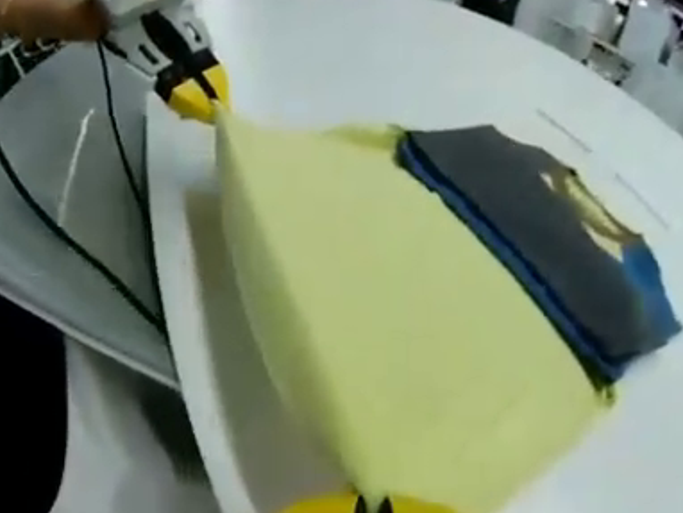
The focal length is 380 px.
(1) Find the distance between the surface at (524, 467) and the camera. Use inches. Use a full sentence.
Solution: The surface at (524, 467) has a depth from the camera of 6.8 inches.
(2) Out of the surface at (403, 231) and the surface at (449, 113), which is closer in? Use a full sentence.
Solution: Looking at the surface at (403, 231) and the surface at (449, 113), the camera sits closer to the surface at (403, 231).
(3) From the viewpoint of this shot, is the surface at (224, 422) under 20 inches away? Write 1 for yes and 0 for no.
Solution: 1
(4) Depth comparison between the surface at (515, 120) and the surface at (337, 281): which is farther? Use a full sentence.
Solution: As for the surface at (515, 120) and the surface at (337, 281), the farther away is the surface at (515, 120).
(5) In three-dimensional space, how far apart are the surface at (320, 42) and the surface at (403, 231)? Use inches. Use a full sentence.
Solution: In the real scene, the surface at (320, 42) and the surface at (403, 231) are separated by 22.9 inches, point to point.
